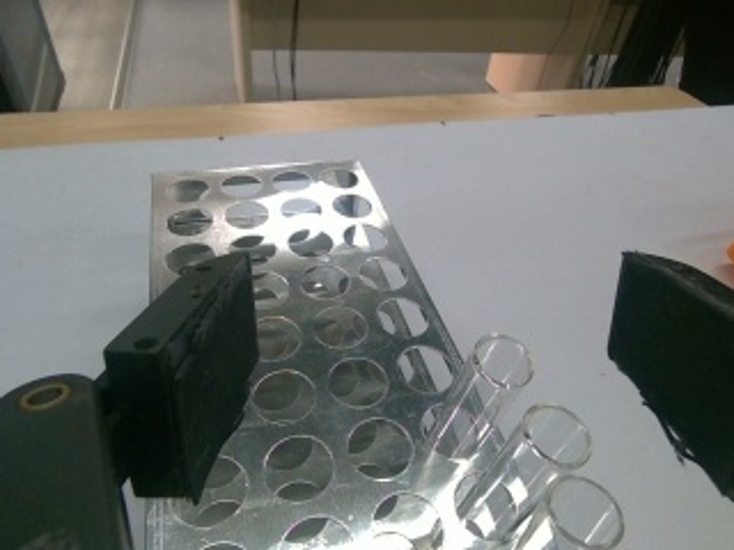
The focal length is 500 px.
Query: Please tell me whether the metal rack at x=299, y=310 or the point at x=65, y=393 is farther from the camera.
Result: metal rack at x=299, y=310
Query: What distance is the point at x=547, y=319 from the camera at in millimeters? Just the number.
Result: 290
Query: Let me know whether the point at x=553, y=177 is farther from the camera than 260 mm. (yes/no)
Result: yes
